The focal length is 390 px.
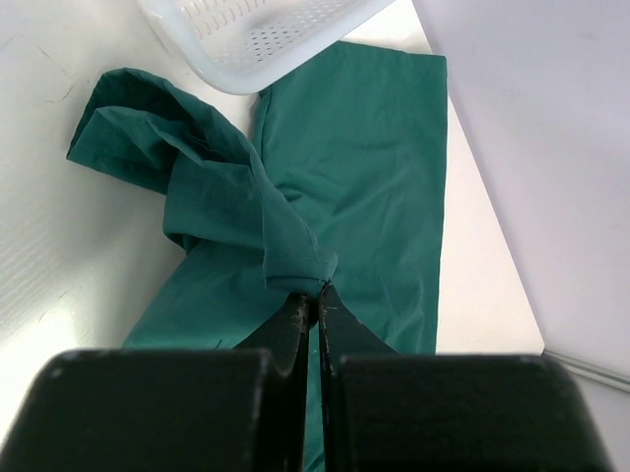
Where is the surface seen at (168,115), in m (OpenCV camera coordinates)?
(-0.109, -0.083, 0.292)

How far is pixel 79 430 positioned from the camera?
0.110 feet

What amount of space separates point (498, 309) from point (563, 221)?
8.06 inches

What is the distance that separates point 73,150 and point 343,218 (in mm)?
267

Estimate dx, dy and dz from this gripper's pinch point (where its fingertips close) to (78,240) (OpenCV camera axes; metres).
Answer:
(-0.174, -0.008, 0.141)

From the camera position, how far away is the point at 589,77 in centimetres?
44.8

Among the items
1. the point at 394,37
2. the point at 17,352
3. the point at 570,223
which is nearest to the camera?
the point at 17,352

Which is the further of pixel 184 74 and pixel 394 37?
pixel 394 37

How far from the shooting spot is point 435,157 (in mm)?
536

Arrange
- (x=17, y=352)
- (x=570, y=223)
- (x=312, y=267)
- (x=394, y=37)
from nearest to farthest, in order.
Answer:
(x=312, y=267) < (x=17, y=352) < (x=394, y=37) < (x=570, y=223)

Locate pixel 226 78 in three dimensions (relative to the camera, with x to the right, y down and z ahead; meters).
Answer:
(-0.056, -0.093, 0.247)

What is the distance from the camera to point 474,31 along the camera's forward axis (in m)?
0.493

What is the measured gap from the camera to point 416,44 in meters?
0.512

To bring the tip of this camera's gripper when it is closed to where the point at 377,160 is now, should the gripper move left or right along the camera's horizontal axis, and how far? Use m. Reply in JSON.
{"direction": "right", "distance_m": 0.074}

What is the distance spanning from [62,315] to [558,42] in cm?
55.3

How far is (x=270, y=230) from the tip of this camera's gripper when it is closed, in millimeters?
23

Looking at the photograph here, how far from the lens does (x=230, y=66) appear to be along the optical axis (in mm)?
270

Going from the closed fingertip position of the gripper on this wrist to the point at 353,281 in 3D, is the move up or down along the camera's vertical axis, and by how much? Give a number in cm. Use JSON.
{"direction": "down", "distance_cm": 4.5}

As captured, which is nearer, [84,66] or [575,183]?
[84,66]

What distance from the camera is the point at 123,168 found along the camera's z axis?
29.1cm

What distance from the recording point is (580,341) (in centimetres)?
84.6

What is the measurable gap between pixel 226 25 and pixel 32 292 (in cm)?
25.8

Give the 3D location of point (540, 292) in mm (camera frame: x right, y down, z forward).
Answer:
(458, 133, 800)

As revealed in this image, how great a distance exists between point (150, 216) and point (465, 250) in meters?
0.493

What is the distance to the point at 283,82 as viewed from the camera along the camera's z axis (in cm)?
38.6

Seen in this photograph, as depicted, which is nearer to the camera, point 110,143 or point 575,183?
point 110,143

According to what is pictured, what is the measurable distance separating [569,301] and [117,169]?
82.0 centimetres
